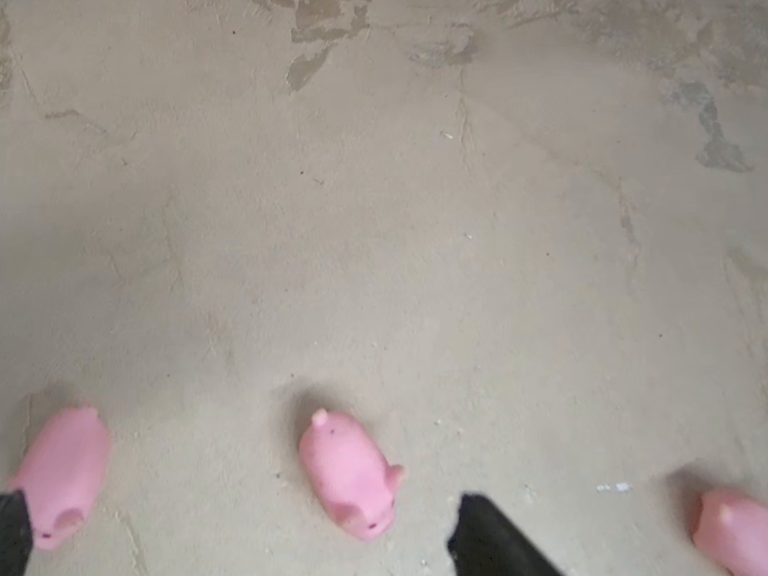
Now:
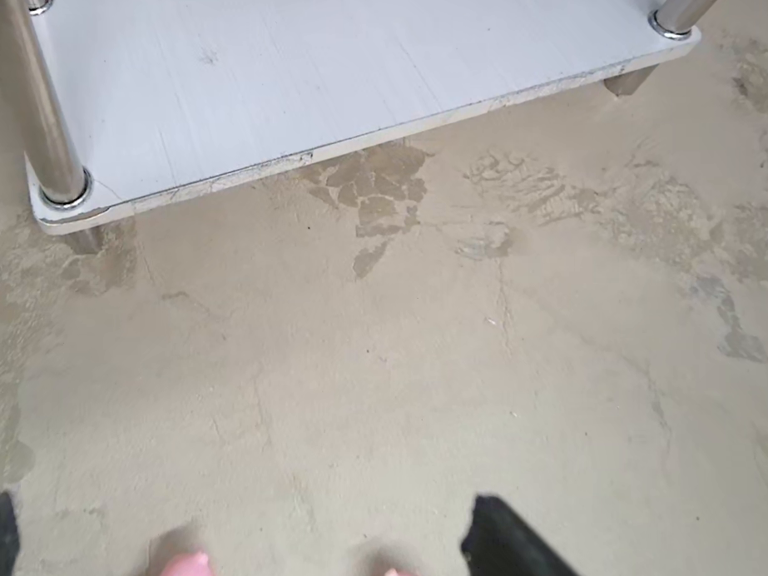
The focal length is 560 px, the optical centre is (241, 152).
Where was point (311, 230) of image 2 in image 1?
[236, 34]
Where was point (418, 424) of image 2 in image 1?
[360, 253]
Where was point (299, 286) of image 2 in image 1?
[219, 101]
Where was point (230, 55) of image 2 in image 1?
out of view
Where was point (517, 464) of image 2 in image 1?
[470, 289]
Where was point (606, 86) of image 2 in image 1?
out of view
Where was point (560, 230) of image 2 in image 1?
[533, 34]
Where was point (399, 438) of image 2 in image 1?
[337, 268]
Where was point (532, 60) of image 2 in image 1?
out of view
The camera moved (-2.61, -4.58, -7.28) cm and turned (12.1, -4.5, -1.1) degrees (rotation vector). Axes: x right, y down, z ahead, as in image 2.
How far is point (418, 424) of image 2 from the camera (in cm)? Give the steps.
Match in image 1: (360, 253)
Lens distortion: small, but non-square pixels can throw off triangulation
Depth ≈ 32.8 cm
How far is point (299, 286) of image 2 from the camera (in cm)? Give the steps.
Match in image 1: (219, 101)
Lens distortion: small, but non-square pixels can throw off triangulation
Depth ≈ 37.2 cm
